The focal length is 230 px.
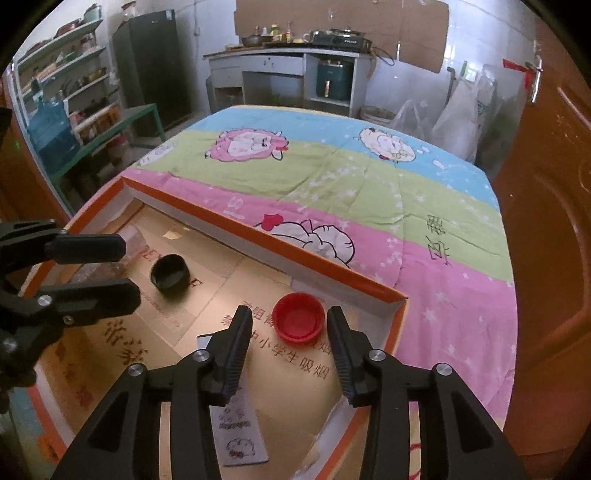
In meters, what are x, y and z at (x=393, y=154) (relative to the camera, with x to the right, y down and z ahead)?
(0.140, -0.135, 0.270)

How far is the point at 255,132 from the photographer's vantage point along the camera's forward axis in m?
0.311

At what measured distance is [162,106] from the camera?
1.808 metres

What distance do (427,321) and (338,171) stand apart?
0.580 ft

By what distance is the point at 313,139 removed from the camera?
0.287 m

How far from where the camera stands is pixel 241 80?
1.314 metres

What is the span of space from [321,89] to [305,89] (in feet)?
0.361

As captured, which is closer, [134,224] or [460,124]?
[134,224]

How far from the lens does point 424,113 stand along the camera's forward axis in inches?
33.96

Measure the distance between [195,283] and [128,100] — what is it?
2.637 meters

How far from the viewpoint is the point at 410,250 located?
173 millimetres

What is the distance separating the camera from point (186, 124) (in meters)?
2.013

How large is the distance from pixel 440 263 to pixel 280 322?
0.141 metres

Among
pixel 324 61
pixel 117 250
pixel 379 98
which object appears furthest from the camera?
pixel 379 98

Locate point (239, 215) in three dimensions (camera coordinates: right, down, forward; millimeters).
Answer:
(-45, -33, 197)

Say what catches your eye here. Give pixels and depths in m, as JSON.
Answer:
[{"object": "black cap", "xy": [170, 275], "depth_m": 0.148}, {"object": "red cap", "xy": [298, 323], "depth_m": 0.133}, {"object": "sheep-patterned cloth", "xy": [332, 177], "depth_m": 0.230}, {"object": "small printed card", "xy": [240, 439], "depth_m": 0.084}]

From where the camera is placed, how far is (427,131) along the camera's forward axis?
0.974 m

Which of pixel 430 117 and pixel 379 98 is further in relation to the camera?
pixel 379 98
